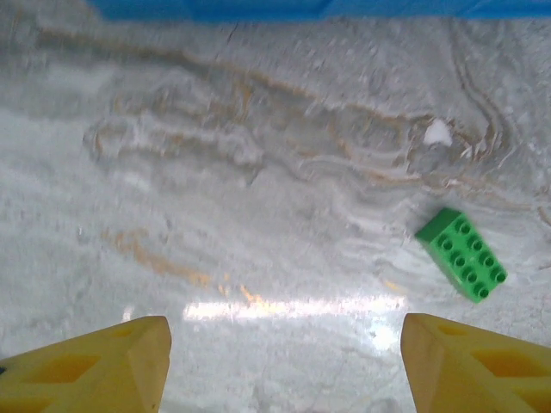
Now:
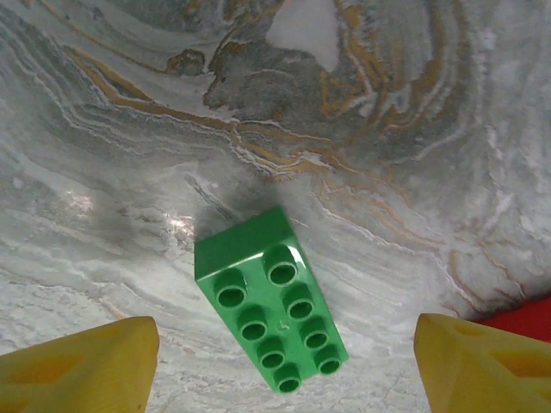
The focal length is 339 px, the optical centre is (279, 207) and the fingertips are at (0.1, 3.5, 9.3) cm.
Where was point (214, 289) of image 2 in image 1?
[438, 245]
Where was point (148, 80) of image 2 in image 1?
[386, 171]
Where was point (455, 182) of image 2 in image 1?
[523, 171]
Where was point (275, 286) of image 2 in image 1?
[463, 236]
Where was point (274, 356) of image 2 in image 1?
[472, 274]
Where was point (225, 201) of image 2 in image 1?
[423, 211]
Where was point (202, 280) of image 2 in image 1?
[432, 242]
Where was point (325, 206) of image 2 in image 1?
[466, 201]
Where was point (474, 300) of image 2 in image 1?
out of view
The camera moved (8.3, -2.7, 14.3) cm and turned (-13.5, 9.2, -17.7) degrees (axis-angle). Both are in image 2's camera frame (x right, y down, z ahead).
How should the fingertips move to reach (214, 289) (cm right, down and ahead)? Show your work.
Match in image 1: (438, 245)
Lens distortion: small
Without the rotation = (438, 245) rotated by (13.5, -9.2, 17.7) degrees = (369, 201)
Shift in x = 369 - 214 = 155 px
Pixels from centre = 369 - 279 = 90 px
Depth = (focal length × move right - pixels from centre × move ahead) / shift = (339 × 8.3 - 90 × 14.3) / 155 = (2813.7 - 1287) / 155 = 1526.7 / 155 = 9.8 cm
Right of the camera = (x - centre x) × depth / focal length = (214 - 279) × 9.8 / 339 = -1.9 cm
Down from the camera = (y - centre y) × depth / focal length = (289 - 207) × 9.8 / 339 = 2.4 cm
Offset = (right, down, depth) - fingertips = (-1.9, 2.4, 9.8) - (0.1, 3.5, 9.3) = (-2.0, -1.1, 0.5) cm
Would closing now pinch that exact spot? maybe
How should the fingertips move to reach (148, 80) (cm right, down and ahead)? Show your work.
Match in image 1: (386, 171)
Lens distortion: small
Without the rotation = (386, 171) rotated by (13.5, -9.2, 17.7) degrees = (350, 118)
Shift in x = 350 - 148 = 202 px
Pixels from centre = 350 - 279 = 71 px
Depth = (focal length × move right - pixels from centre × move ahead) / shift = (339 × 8.3 - 71 × 14.3) / 202 = (2813.7 - 1015.3) / 202 = 1798.4 / 202 = 8.9 cm
Right of the camera = (x - centre x) × depth / focal length = (148 - 279) × 8.9 / 339 = -3.4 cm
Down from the camera = (y - centre y) × depth / focal length = (80 - 207) × 8.9 / 339 = -3.3 cm
Offset = (right, down, depth) - fingertips = (-3.4, -3.3, 8.9) - (0.1, 3.5, 9.3) = (-3.5, -6.8, -0.4) cm
Would closing now pinch that exact spot? no
